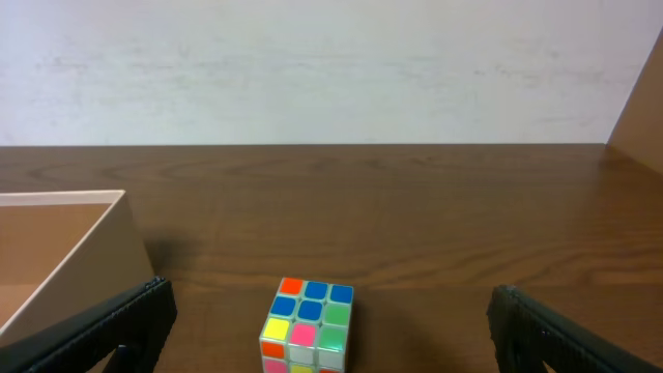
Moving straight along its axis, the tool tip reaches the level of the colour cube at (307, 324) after 9.2 centimetres.
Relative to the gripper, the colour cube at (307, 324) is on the left.
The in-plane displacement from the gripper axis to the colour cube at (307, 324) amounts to 1.5 centimetres to the left and 10.5 centimetres down.
